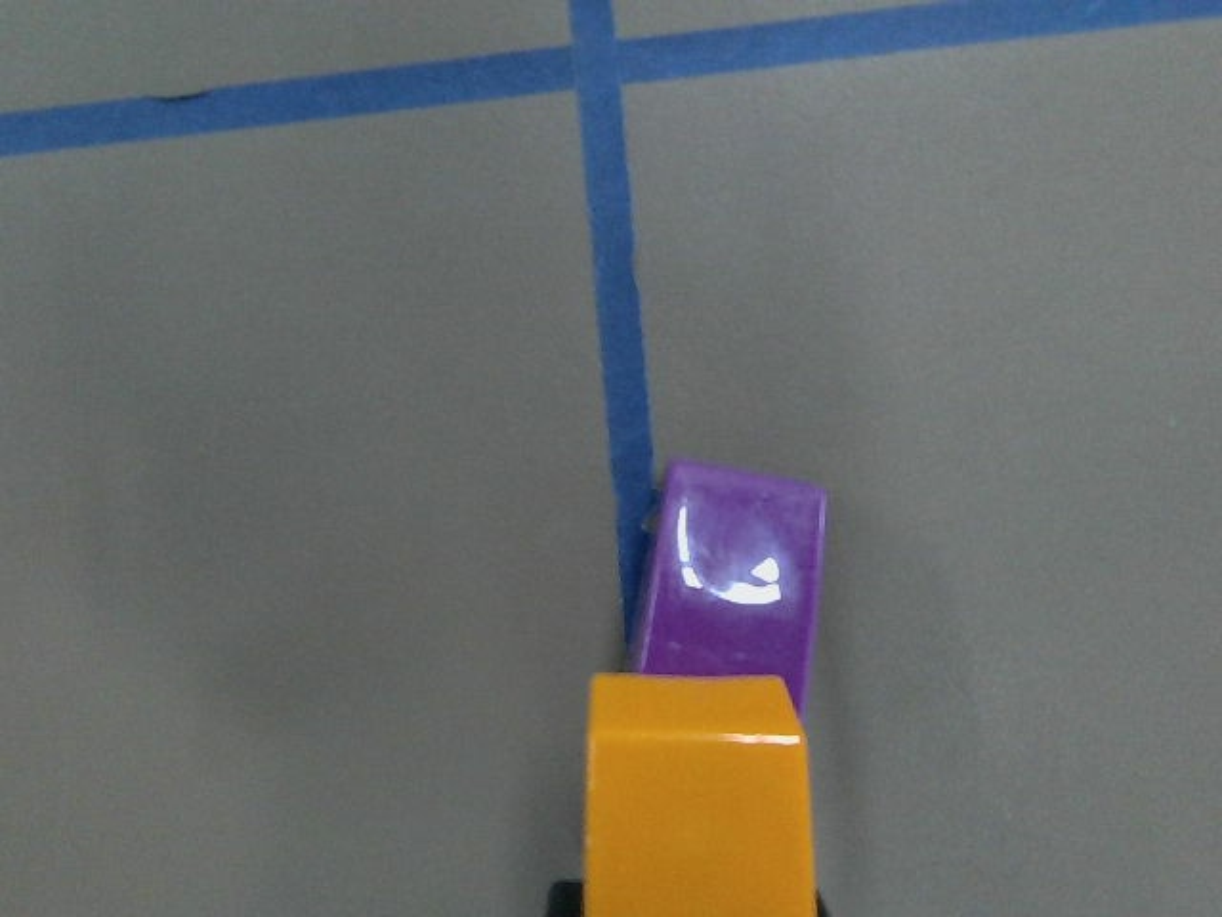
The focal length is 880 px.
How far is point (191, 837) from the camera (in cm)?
20.1
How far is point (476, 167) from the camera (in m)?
0.197
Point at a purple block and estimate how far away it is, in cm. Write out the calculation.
Pixel: (736, 562)
Endpoints: (647, 564), (817, 599)
Span in the image = sqrt((817 - 647)^2 + (599 - 564)^2) = 174 px
Actual span: about 3.4 cm
Depth = focal length * actual span / span in the image = 880 * 3.4 / 174 = 17.2 cm
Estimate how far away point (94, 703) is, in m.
0.202
